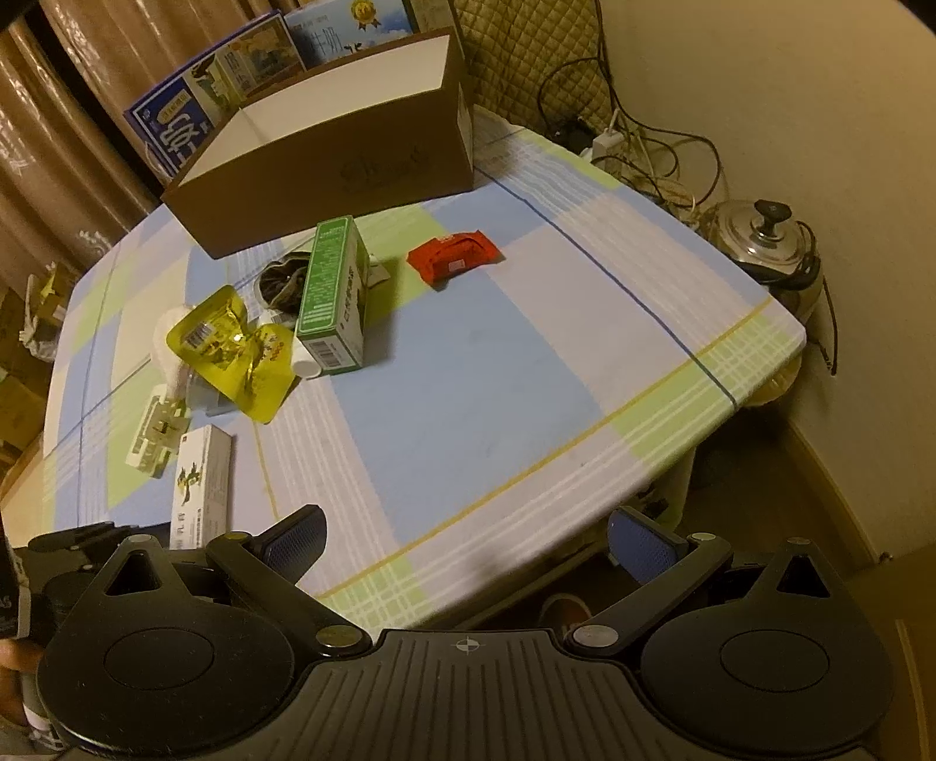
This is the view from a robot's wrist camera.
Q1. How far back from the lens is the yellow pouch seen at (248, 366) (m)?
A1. approximately 0.315 meters

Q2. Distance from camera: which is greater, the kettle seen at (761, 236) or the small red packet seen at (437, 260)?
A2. the kettle

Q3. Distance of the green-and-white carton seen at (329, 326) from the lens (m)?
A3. approximately 0.276 meters

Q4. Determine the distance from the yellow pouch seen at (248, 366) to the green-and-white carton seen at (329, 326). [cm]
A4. approximately 9.2 centimeters

